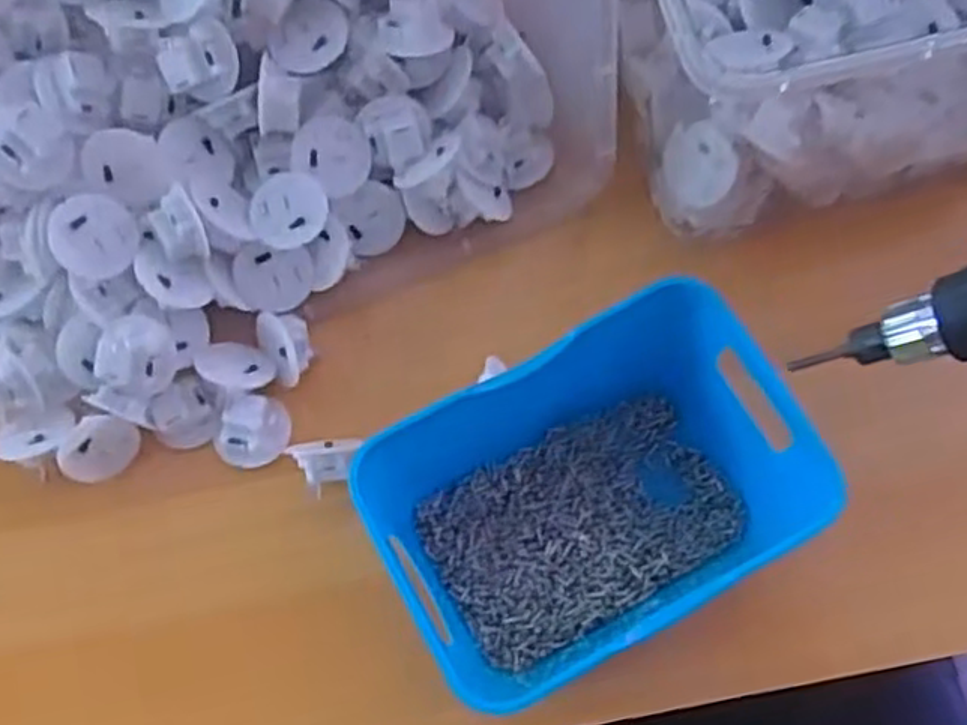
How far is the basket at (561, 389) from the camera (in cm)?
35.4
